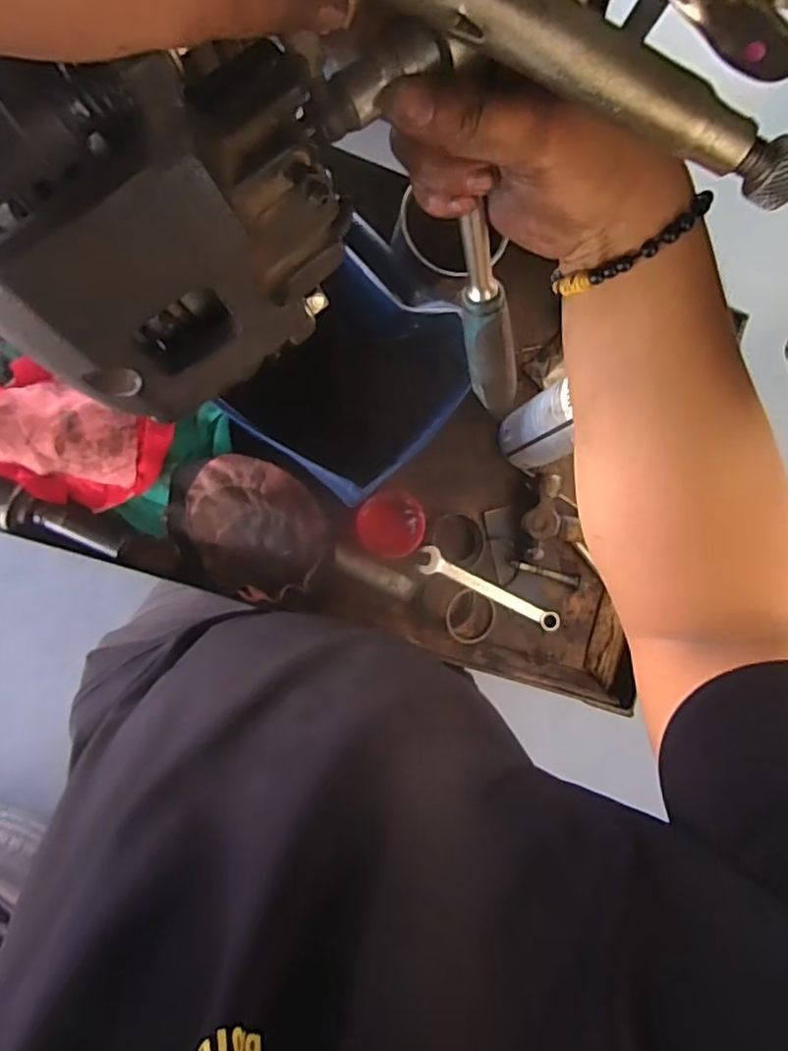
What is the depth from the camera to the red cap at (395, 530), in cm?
61.0
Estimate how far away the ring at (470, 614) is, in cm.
64.8
